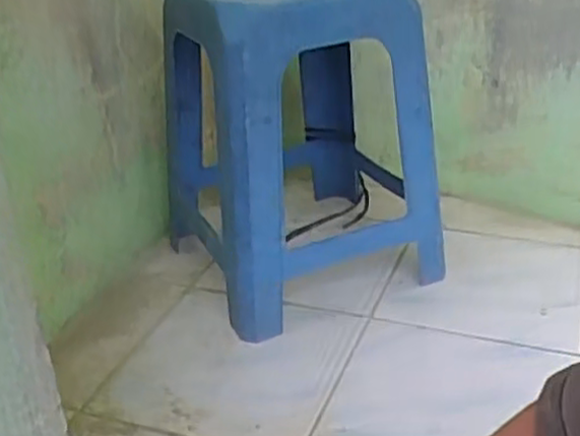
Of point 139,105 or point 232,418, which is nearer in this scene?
point 232,418

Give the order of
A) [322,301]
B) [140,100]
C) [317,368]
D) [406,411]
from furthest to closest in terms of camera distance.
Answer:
[140,100], [322,301], [317,368], [406,411]

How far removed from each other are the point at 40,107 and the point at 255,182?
12.20 inches

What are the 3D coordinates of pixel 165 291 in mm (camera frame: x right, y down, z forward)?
(-199, 117, 1212)

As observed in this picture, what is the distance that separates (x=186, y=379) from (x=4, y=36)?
19.58 inches

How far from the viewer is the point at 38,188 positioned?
41.59 inches

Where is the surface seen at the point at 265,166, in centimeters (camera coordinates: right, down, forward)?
(-3.3, -7.0, 103.8)

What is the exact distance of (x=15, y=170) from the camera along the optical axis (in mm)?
1022

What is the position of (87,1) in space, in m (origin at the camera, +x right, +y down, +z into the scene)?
(-0.285, -0.305, 1.096)

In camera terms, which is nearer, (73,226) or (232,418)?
(232,418)

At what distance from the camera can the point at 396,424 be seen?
898 mm

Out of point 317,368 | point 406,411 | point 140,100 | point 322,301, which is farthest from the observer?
point 140,100

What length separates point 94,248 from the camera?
3.729ft

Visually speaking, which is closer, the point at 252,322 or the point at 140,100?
the point at 252,322

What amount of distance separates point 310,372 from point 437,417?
0.186 meters

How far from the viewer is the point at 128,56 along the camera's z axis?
1.209 metres

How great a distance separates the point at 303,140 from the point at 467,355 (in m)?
0.529

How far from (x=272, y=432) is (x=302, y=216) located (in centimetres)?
58.3

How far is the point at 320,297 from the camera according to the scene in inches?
44.53

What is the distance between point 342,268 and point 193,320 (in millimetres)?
238

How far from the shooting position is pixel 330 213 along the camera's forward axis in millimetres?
1420

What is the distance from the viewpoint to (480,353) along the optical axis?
103.7 centimetres

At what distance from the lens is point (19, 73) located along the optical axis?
101.2 centimetres
